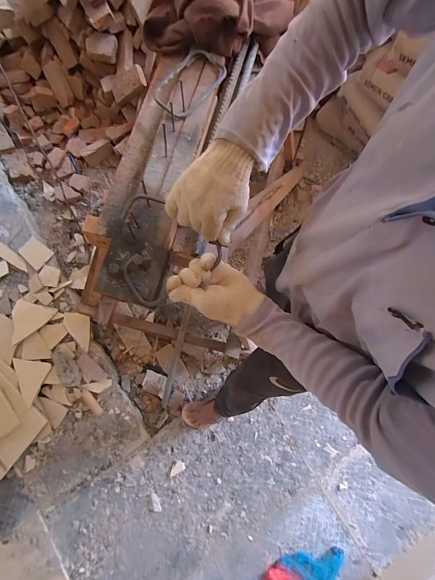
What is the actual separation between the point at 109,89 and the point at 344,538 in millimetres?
2207

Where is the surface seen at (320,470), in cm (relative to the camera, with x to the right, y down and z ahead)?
(42.4, 73.8, 107.7)

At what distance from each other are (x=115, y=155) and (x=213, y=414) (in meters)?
1.388

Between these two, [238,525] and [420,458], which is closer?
[420,458]

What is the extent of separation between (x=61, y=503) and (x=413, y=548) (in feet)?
4.595

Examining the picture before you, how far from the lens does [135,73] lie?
116.5 centimetres

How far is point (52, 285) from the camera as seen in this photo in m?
1.156

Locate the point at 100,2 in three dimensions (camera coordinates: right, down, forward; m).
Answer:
(-0.494, -1.217, 1.067)

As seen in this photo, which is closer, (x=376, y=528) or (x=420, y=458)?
(x=420, y=458)

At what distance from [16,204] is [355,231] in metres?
1.522

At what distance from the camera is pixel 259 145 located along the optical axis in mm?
331

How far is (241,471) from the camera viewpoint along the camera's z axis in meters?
1.075

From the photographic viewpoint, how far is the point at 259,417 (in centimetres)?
110.3

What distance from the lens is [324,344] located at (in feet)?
1.176

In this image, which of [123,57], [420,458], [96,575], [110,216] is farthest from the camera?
[123,57]

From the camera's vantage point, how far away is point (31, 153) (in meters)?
1.363

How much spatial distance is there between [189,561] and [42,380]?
919 millimetres

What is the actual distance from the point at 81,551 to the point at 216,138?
4.815 ft

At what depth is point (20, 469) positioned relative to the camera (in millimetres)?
1029

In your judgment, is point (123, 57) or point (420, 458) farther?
point (123, 57)

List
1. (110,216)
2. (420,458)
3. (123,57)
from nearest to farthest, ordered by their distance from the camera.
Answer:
(420,458)
(110,216)
(123,57)

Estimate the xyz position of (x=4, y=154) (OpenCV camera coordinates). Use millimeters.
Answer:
(-1103, -699, 1308)

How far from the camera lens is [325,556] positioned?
1009 mm
